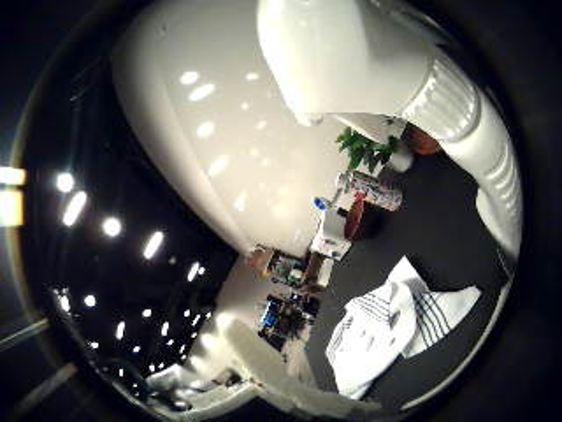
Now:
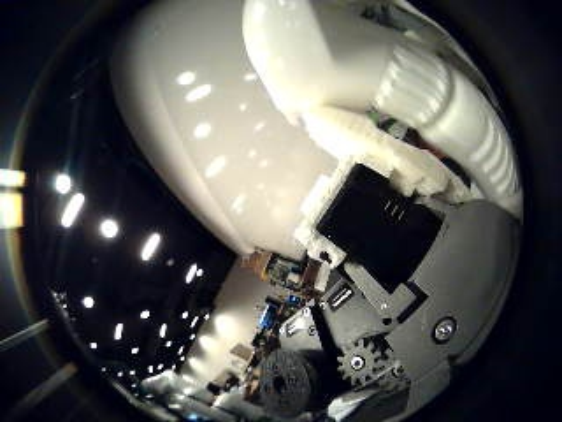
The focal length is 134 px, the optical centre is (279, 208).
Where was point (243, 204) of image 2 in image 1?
[244, 203]
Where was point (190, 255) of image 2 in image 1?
[192, 254]
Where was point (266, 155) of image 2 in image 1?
[267, 155]
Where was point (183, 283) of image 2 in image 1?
[185, 282]
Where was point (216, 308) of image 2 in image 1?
[217, 307]
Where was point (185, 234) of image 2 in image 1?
[187, 233]
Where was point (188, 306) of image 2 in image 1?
[190, 305]
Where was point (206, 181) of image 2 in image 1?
[209, 180]
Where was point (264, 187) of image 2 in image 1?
[268, 184]
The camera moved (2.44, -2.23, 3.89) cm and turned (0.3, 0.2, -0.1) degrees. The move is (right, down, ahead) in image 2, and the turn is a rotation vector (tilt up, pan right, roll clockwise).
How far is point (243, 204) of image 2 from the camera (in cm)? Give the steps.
Same point in image 1: (244, 203)
Lens distortion: small
With the camera's turn undone = (244, 203) rotated by (-0.3, -0.2, 0.1) degrees = (244, 204)
Disparity in x = 244 - 243 = 1 px, too small to triangulate
Depth by eye ≈ 141.5 cm
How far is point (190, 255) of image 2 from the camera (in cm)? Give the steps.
Same point in image 1: (192, 254)
Lens distortion: too large to triangulate
Depth by eye ≈ 385.0 cm
